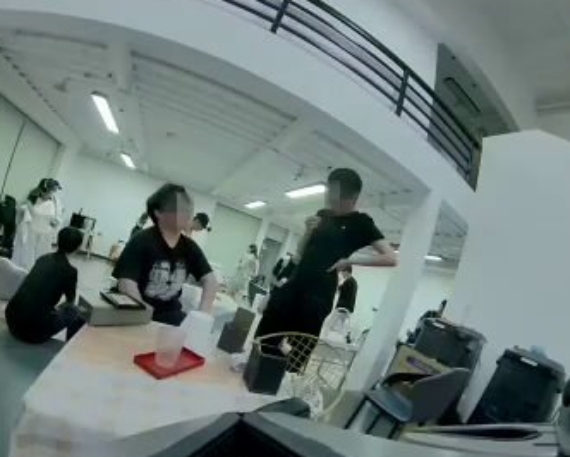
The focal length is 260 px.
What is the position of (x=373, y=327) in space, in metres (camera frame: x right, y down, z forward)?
(1.012, 1.054, 2.721)

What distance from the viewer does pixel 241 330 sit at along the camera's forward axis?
2.683 ft

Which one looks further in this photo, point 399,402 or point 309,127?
point 309,127

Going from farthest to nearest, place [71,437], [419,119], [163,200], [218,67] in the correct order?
[419,119]
[218,67]
[163,200]
[71,437]

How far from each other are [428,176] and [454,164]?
0.96 metres

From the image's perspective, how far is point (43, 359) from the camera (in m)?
1.02

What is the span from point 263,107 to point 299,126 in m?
0.43

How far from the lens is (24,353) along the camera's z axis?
0.98 metres

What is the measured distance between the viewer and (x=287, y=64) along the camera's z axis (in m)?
2.00

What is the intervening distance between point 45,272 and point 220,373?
1.46 metres

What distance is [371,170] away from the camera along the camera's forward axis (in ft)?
11.36

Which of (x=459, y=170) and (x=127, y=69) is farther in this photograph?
(x=459, y=170)

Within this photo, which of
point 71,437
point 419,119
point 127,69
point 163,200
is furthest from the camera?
point 419,119

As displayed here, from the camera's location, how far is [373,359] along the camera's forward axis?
8.289ft

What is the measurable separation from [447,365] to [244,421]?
2727 mm

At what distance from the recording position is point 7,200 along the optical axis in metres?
2.63

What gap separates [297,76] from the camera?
6.692 feet

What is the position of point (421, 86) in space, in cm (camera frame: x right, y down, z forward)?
(166.2, -174.8, 299.5)

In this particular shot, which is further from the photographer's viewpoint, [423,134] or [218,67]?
[423,134]

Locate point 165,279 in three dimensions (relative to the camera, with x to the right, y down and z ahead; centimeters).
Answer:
(-60.7, 24.5, 121.2)

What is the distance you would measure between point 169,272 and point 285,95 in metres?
1.66

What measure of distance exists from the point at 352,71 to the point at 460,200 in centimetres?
197.4

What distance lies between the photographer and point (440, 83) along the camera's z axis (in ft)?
10.45
